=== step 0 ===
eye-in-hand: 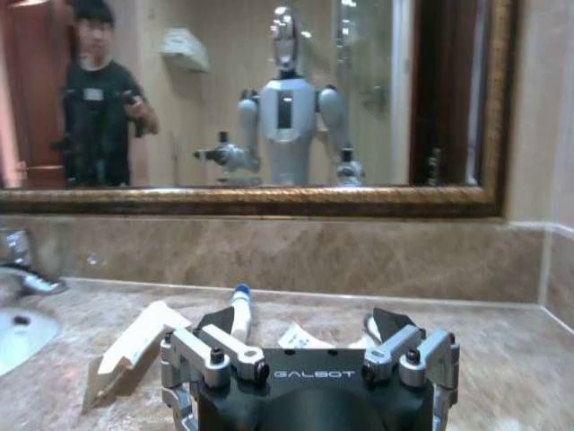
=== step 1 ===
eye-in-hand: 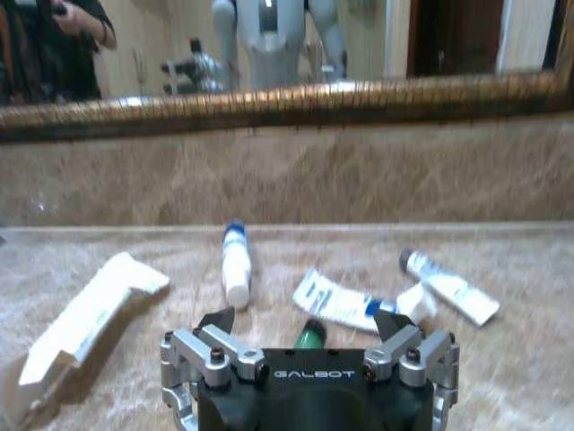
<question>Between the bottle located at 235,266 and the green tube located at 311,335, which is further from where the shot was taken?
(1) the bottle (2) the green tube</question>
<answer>(1)</answer>
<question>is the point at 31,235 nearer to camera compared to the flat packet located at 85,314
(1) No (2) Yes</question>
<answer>(1)</answer>
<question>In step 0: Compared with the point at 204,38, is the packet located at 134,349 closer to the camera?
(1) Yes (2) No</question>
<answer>(1)</answer>
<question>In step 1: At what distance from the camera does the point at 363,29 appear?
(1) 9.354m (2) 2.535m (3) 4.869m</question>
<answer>(2)</answer>
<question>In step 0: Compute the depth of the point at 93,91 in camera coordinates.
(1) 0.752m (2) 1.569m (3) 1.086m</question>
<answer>(2)</answer>
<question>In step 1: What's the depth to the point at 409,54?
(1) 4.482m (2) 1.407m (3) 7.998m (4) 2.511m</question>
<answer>(2)</answer>
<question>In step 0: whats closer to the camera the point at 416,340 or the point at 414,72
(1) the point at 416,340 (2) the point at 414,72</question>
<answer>(1)</answer>
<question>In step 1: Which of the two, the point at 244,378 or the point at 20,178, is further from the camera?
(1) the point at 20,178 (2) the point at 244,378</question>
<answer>(1)</answer>
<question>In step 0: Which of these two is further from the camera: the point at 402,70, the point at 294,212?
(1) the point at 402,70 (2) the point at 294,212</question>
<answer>(1)</answer>
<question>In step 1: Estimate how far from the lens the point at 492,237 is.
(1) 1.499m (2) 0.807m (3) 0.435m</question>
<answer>(3)</answer>
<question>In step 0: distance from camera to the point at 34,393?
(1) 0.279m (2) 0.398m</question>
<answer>(2)</answer>
